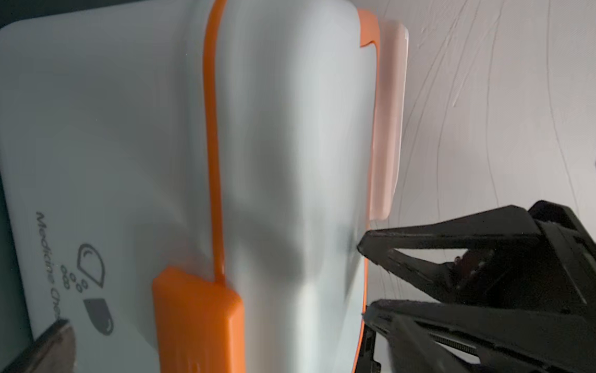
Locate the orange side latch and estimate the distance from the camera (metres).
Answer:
[202,345], 0.123 metres

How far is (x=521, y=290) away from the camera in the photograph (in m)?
0.197

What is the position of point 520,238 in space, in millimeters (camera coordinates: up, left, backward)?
(-21, -101, -191)

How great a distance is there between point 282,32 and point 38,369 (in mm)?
97

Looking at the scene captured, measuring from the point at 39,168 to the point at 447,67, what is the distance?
1.921ft

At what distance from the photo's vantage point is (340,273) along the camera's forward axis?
0.161m

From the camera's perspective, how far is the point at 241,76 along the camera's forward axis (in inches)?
3.84

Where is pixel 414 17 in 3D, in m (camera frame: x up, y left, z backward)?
(0.248, -0.177, -0.564)

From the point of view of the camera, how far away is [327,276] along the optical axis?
137 millimetres

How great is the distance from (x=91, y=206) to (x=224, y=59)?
8.2cm

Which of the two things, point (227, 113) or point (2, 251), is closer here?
point (227, 113)

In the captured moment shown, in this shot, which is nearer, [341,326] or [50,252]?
[50,252]

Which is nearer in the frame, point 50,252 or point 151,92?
point 151,92

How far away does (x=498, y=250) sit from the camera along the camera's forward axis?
0.644ft

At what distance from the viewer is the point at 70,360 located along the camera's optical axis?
3.45 inches

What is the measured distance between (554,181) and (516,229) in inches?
19.21

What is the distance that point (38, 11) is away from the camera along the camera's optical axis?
0.148m

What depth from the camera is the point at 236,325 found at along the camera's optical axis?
122mm
